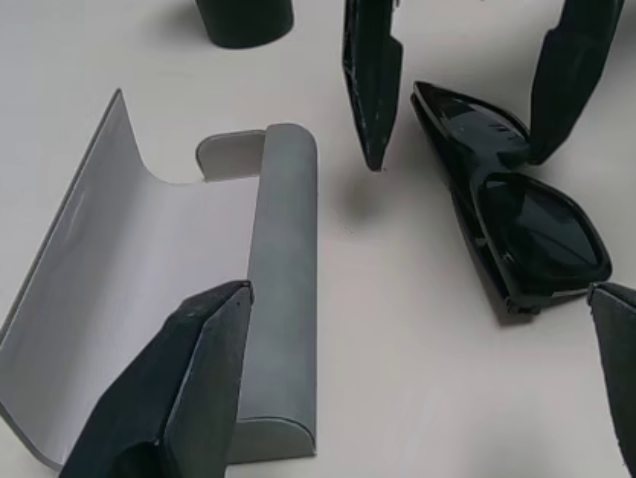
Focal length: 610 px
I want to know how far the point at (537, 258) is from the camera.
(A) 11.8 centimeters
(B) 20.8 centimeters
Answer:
(B) 20.8 centimeters
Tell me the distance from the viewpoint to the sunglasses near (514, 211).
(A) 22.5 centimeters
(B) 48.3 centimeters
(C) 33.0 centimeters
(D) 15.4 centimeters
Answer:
(A) 22.5 centimeters
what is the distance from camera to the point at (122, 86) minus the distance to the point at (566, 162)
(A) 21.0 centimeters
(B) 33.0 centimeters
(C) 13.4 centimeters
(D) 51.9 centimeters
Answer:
(C) 13.4 centimeters
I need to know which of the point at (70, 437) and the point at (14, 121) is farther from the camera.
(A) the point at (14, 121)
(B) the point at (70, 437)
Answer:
(A) the point at (14, 121)
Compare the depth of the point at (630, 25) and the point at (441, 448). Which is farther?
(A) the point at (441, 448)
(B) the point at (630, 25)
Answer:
(B) the point at (630, 25)
